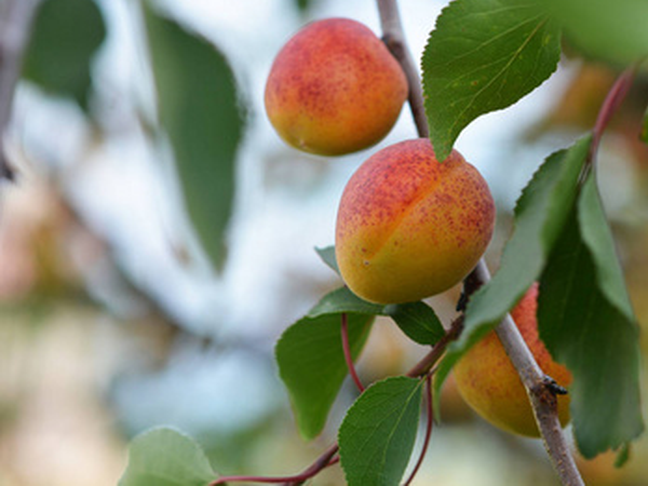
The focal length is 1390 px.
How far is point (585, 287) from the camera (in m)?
0.361
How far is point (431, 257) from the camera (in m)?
0.407
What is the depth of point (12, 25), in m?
0.465
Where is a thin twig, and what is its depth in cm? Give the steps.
Location: (611, 107)
Edge pixels: (589, 155), (632, 66)
Span in the image = sqrt((632 - 589)**2 + (155 - 66)**2) = 99 px
Real span ~ 2.6 cm
Depth = focal length * real span / span in the image = 1390 * 2.6 / 99 = 36.5 cm
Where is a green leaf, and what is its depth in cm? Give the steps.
Location: (591, 330)
Edge pixels: (583, 185), (606, 449)
Span in the image = sqrt((606 - 583)**2 + (449 - 185)**2) = 265 px
Real span ~ 6.8 cm
Depth = focal length * real span / span in the image = 1390 * 6.8 / 265 = 35.7 cm
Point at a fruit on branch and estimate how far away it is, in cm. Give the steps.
Location: (412, 224)
Edge pixels: (351, 289), (468, 164)
Span in the image = sqrt((468 - 351)**2 + (289 - 164)**2) = 171 px
Real span ~ 5.1 cm
Depth = focal length * real span / span in the image = 1390 * 5.1 / 171 = 41.5 cm
